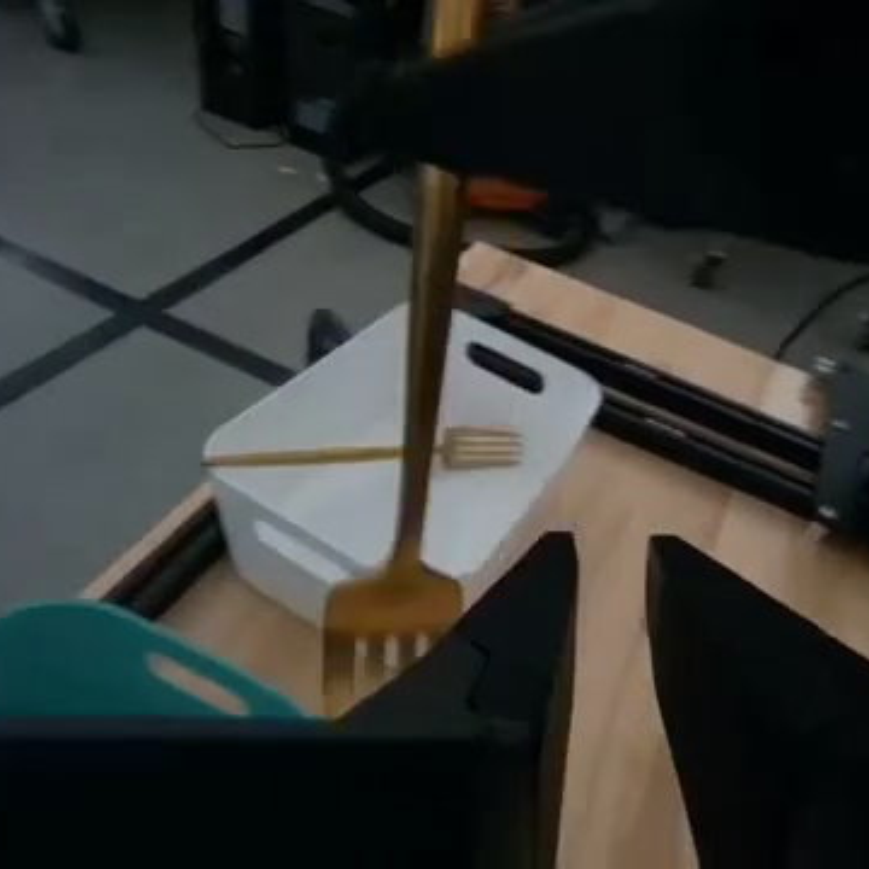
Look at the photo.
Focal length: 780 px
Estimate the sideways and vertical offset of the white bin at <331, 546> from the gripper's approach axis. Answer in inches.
4.2 inches left and 4.0 inches down

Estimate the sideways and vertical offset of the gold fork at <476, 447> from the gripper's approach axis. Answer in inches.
2.4 inches left and 4.7 inches down

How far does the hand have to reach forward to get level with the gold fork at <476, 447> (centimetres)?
about 37.3 centimetres

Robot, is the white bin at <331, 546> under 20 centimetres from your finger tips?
no

